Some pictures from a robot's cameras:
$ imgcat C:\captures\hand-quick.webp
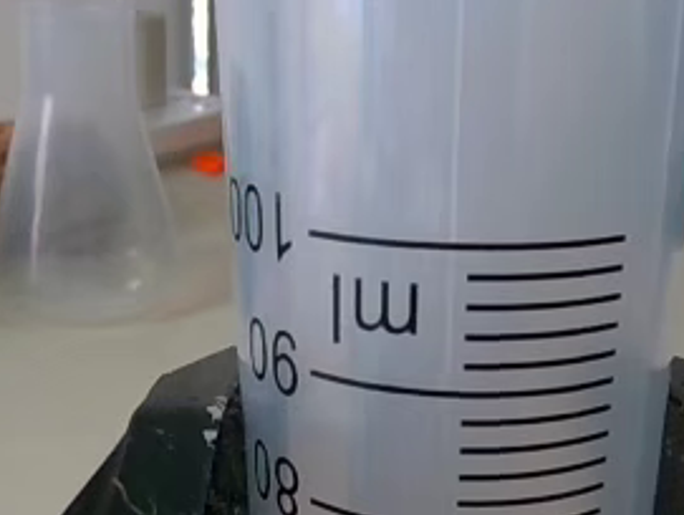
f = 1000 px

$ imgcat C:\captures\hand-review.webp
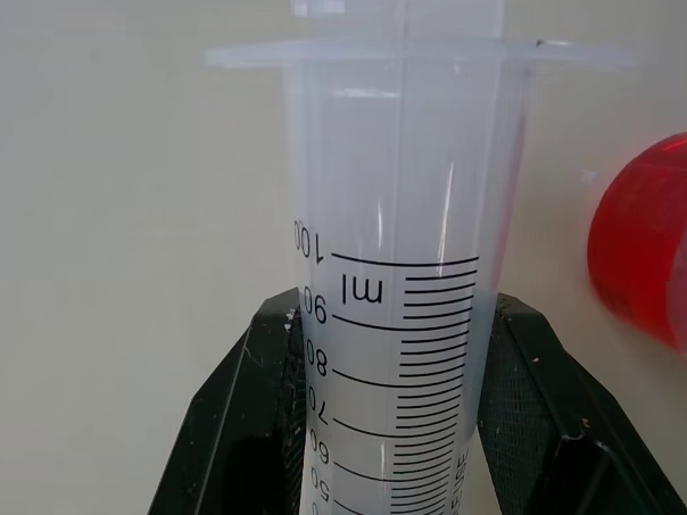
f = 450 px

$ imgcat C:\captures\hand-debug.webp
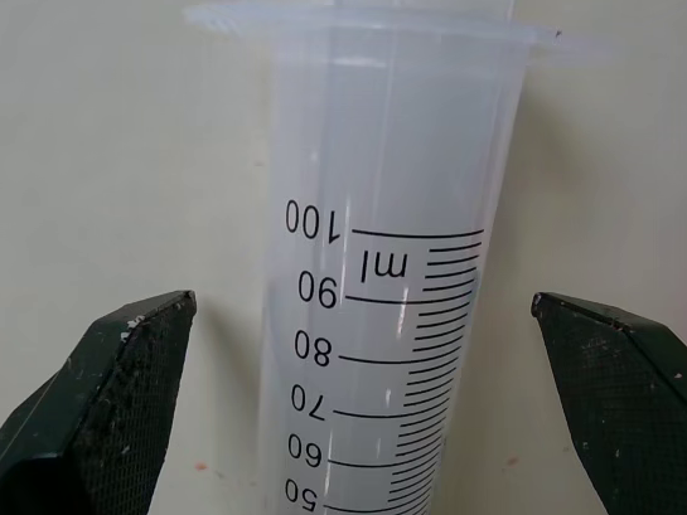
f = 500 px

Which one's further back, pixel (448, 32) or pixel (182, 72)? Pixel (182, 72) is the farther one.
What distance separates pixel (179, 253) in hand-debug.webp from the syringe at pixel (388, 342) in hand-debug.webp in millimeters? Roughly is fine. roughly 53mm
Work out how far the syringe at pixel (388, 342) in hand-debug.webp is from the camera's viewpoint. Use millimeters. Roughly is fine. I'd estimate 78mm.
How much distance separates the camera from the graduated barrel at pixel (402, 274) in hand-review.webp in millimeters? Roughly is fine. Its depth is about 69mm.
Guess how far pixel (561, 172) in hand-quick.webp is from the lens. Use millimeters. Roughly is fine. It's about 67mm away.
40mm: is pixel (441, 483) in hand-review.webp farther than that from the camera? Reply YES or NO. YES.
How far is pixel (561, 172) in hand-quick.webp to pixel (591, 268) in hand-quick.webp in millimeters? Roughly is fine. They're about 7mm apart.
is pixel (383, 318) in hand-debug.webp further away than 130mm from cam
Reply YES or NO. NO.
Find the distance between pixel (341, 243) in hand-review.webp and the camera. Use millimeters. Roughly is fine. Its depth is about 69mm.
